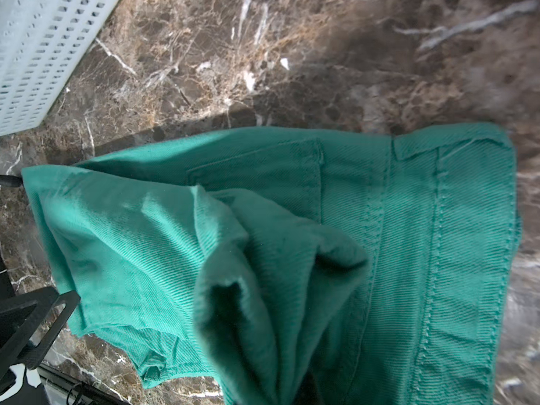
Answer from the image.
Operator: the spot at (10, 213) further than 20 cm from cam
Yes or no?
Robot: yes
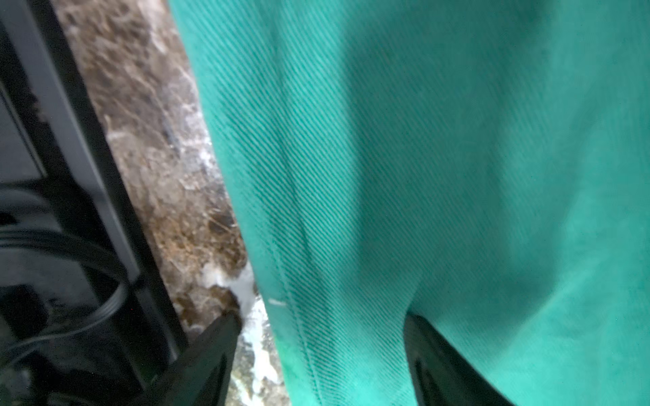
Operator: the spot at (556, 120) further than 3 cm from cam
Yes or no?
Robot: yes
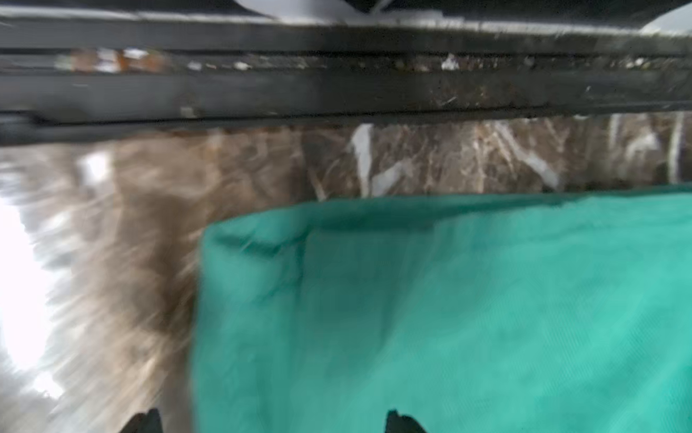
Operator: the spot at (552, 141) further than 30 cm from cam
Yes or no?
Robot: no
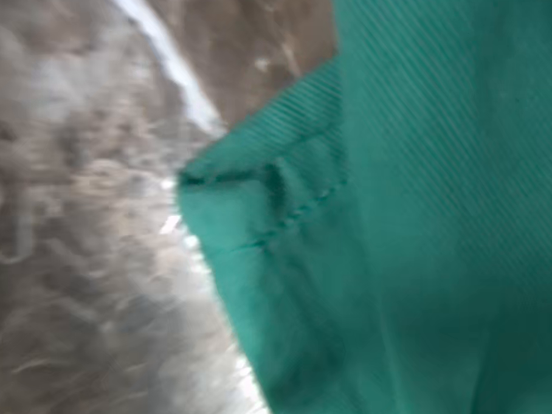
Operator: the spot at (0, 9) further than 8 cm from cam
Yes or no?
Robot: yes
